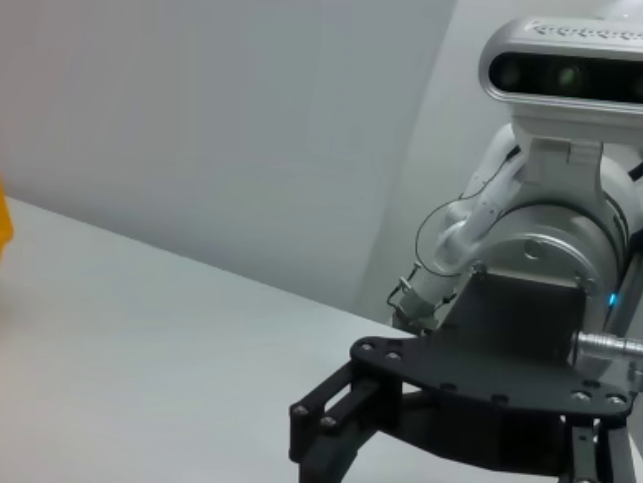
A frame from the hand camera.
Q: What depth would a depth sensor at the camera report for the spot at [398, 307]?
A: 2027 mm.
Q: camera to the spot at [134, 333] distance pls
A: 606 mm.
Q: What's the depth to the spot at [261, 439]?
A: 521 mm.
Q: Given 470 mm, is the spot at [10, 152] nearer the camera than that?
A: No.
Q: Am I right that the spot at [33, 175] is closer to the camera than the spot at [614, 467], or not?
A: No.
